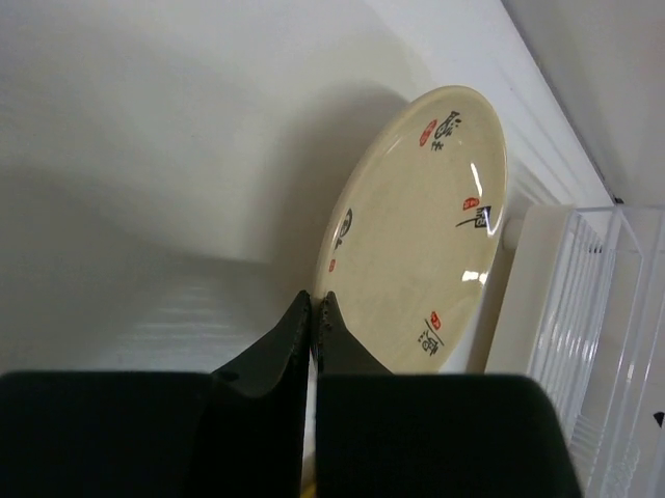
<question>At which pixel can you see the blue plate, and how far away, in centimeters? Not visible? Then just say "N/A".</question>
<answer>N/A</answer>
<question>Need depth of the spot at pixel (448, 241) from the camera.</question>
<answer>Approximately 22.2 cm</answer>
